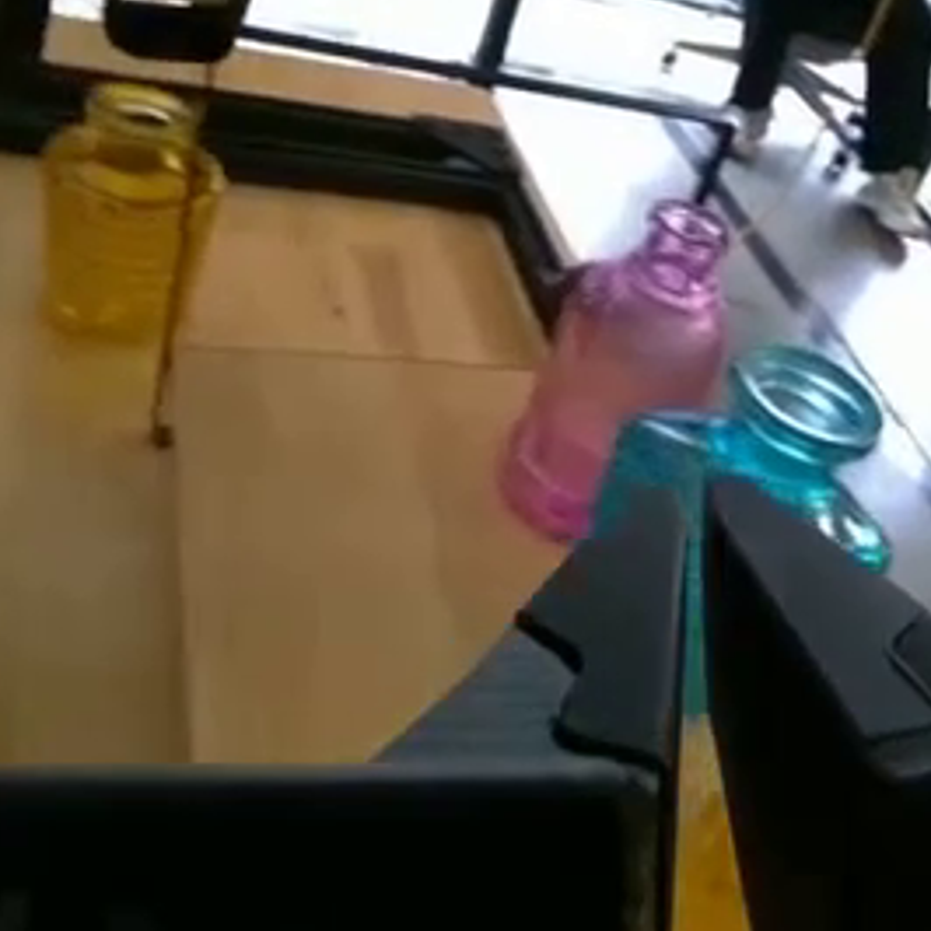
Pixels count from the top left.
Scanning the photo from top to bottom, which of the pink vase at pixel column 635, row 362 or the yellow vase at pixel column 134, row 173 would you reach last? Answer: The pink vase
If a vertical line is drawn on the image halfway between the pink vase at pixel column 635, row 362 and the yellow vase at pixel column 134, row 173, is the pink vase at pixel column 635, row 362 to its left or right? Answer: Right
